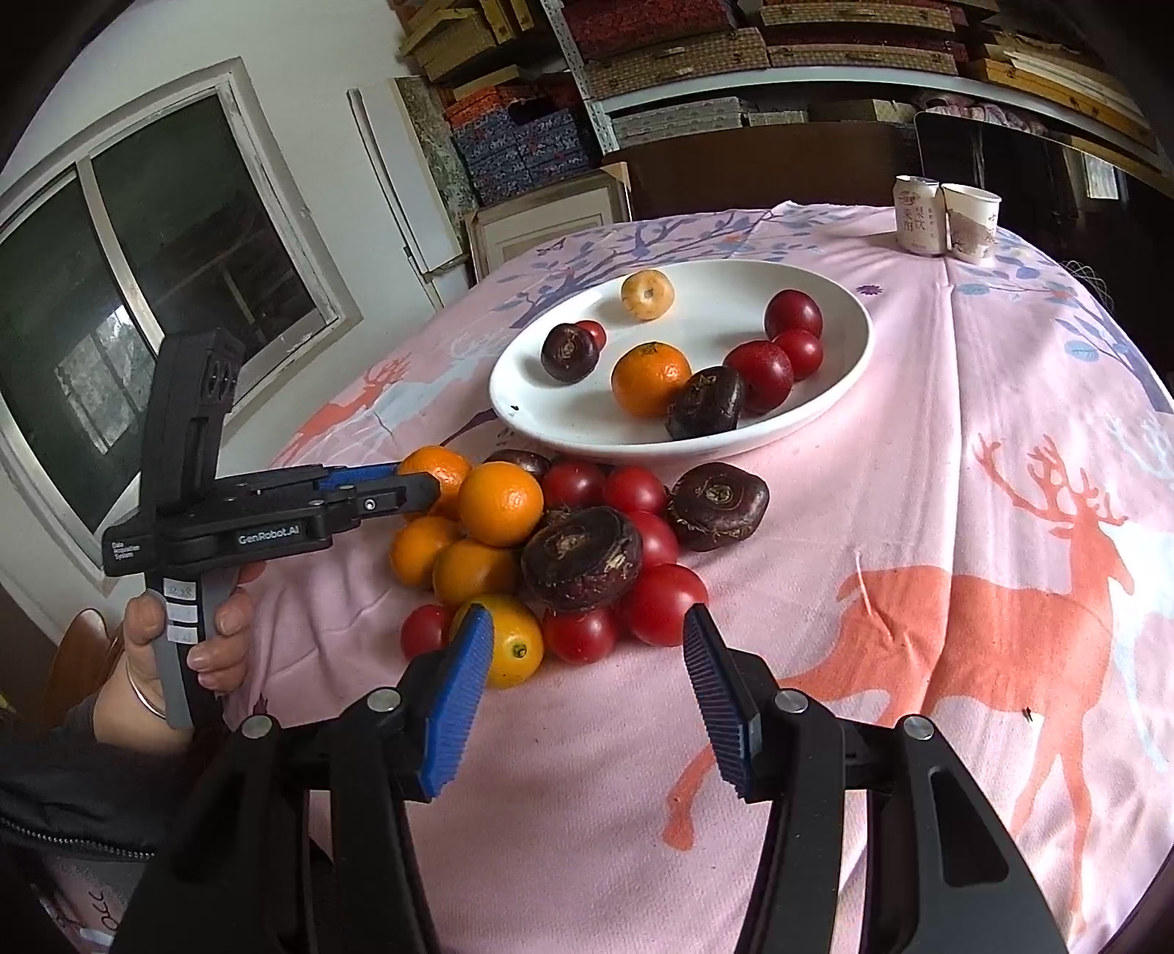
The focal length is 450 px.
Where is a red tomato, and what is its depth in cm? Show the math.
Location: (654, 607)
Edge pixels: (640, 638), (685, 567)
Size in pixels = √((685 − 640)² + (638 − 567)²) = 84 px
True size ≈ 3.0 cm
Distance from the camera = focal length × true size / size in pixels = 450 × 3.0 / 84 = 16.1 cm
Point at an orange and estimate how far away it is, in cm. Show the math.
Location: (499, 505)
Edge pixels: (476, 538), (522, 469)
Size in pixels = √((522 − 476)² + (538 − 469)²) = 83 px
True size ≈ 3.5 cm
Distance from the camera = focal length × true size / size in pixels = 450 × 3.5 / 83 = 19.0 cm
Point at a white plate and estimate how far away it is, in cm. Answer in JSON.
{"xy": [723, 296], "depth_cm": 34.3}
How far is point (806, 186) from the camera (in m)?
0.90
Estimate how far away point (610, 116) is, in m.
1.02
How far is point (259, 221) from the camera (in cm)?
93.4
